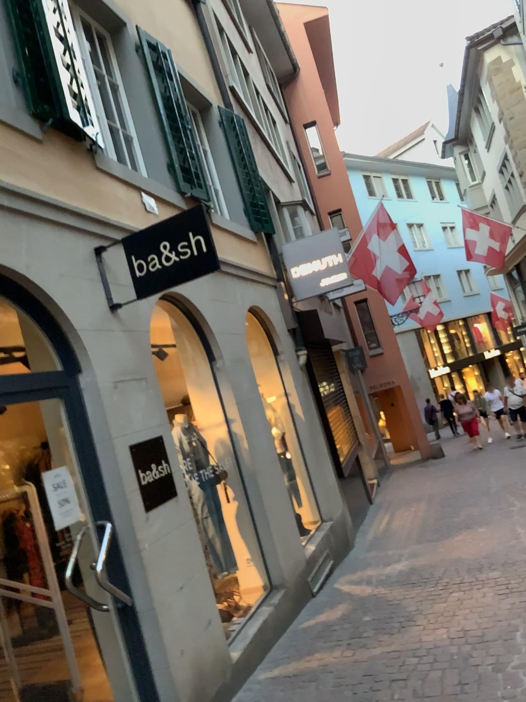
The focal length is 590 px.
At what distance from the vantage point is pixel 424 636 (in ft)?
12.5

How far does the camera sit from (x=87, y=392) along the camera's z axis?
331cm

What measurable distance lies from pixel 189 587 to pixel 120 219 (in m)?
2.52

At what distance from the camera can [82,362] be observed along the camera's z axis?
130 inches

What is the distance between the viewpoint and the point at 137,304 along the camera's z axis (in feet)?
13.1

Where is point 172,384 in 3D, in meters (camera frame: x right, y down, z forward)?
(-0.68, 0.31, 4.50)

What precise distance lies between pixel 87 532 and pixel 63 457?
0.44 metres

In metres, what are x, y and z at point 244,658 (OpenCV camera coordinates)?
(-0.12, 2.17, 4.04)

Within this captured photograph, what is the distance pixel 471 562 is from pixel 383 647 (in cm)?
154

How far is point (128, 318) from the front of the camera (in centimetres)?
385

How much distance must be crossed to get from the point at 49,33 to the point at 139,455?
2734 mm

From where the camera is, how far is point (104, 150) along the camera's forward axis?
168 inches

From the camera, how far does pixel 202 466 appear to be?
4.84 metres

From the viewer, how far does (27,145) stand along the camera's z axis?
11.0 ft

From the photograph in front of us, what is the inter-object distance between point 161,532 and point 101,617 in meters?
0.56

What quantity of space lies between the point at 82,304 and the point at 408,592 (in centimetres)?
336

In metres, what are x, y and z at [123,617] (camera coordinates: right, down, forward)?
(-0.77, 1.52, 3.25)

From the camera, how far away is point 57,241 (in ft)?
11.0
